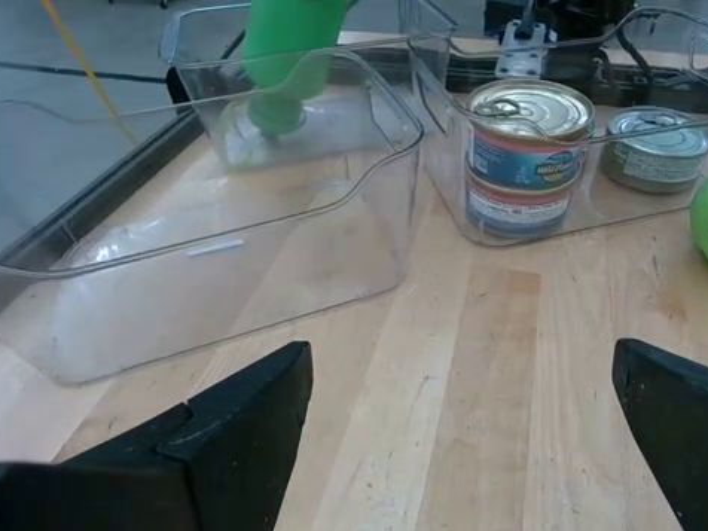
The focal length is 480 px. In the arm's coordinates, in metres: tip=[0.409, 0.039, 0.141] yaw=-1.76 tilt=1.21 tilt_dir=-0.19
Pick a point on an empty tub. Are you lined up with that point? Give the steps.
Empty tub: at (165, 283)
Spot straight below the gripper: below the picture
Offset right in the picture ≈ -0.139 m
Offset up in the picture ≈ 0.111 m
Picture right, in the arm's axes = (cos(yaw), sin(yaw)) = (cos(-1.76), sin(-1.76)) = (-0.188, -0.982)
Picture up, in the arm's axes = (-sin(yaw), cos(yaw)) = (0.982, -0.188)
Move = offset right · picture right + offset up · picture up = -0.139 · (-0.188, -0.982) + 0.111 · (0.982, -0.188) = (0.135, 0.116) m
Target = tip + move = (0.409, 0.039) + (0.135, 0.116) = (0.544, 0.155) m
Length of the move = √(0.135² + 0.116²) = 0.178 m
Lined up (within 0.02 m)? 0.178 ≥ 0.02, so no
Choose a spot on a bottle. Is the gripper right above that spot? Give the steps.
Bottle: at (289, 43)
Spot straight below the gripper: below the picture
Offset right in the picture ≈ -0.115 m
Offset up in the picture ≈ 0.337 m
Picture right, in the arm's axes = (cos(yaw), sin(yaw)) = (cos(-1.76), sin(-1.76)) = (-0.188, -0.982)
Picture up, in the arm's axes = (-sin(yaw), cos(yaw)) = (0.982, -0.188)
Move = offset right · picture right + offset up · picture up = -0.115 · (-0.188, -0.982) + 0.337 · (0.982, -0.188) = (0.353, 0.050) m
Target = tip + move = (0.409, 0.039) + (0.353, 0.050) = (0.762, 0.089) m
Length of the move = √(0.353² + 0.050²) = 0.357 m
Lined up (within 0.02 m)? 0.357 ≥ 0.02, so no
